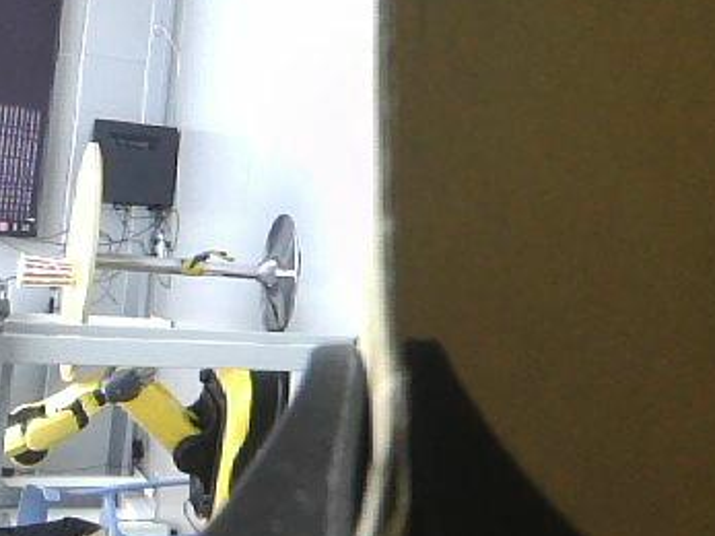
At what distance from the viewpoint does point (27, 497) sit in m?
4.94

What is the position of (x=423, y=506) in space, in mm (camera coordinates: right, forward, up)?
(5, 85, -19)

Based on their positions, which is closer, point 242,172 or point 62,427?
point 62,427

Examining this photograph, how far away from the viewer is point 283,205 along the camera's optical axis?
4257mm

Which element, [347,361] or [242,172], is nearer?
[347,361]

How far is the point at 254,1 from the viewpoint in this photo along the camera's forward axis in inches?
191.55

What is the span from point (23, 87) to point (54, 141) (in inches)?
14.54

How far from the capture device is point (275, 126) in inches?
174.16

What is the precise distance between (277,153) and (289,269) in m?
0.58

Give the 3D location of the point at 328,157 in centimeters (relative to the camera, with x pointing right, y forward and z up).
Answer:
(-10.8, 377.0, 41.0)

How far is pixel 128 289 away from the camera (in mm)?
6960

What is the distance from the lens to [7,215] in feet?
20.25

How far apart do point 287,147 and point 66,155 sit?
8.254 ft

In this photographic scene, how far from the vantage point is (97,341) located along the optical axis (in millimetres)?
1948

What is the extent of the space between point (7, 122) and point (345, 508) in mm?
6453

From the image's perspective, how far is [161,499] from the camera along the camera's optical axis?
5005 mm

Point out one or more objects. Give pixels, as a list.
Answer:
- box [709,120]
